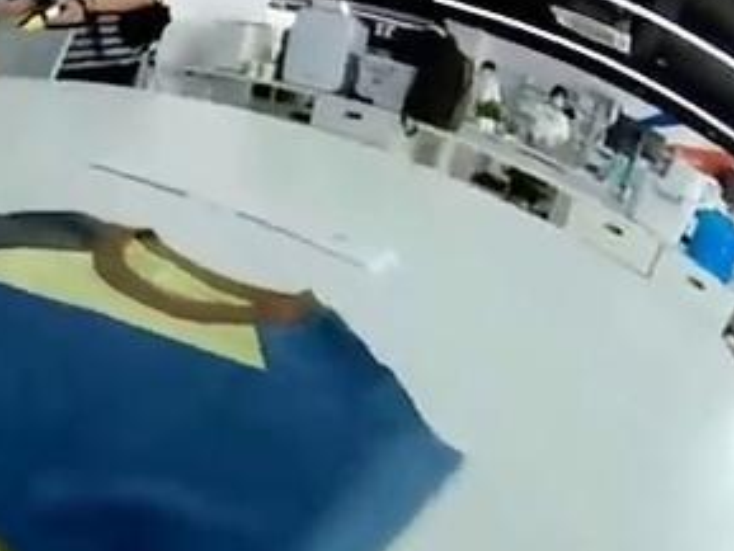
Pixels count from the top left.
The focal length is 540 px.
please estimate depth for the blue sleeve at column 143, row 450
Report lengths in mm. Answer in a sentence.
From the lens, the blue sleeve at column 143, row 450 is about 158 mm away.

Quick one: depth of the spot at pixel column 110, row 54? Report lengths in mm. Answer in a sentence.
Along the camera's viewing axis, the spot at pixel column 110, row 54 is 1376 mm out.

How distant is the blue sleeve at column 143, row 450 from the spot at pixel column 110, row 54? Report lengths in mm. Reply in plain English.
Straight-line distance, the spot at pixel column 110, row 54 to the blue sleeve at column 143, row 450: 1557 mm.

please estimate depth for the spot at pixel column 552, row 107
Report lengths in mm. Answer in a sentence.
From the lens, the spot at pixel column 552, row 107 is about 5008 mm away.

What distance separates the spot at pixel column 486, row 298 from the camera? Report lengths in mm. Answer in a sentence.
The image puts the spot at pixel column 486, row 298 at a depth of 409 mm.

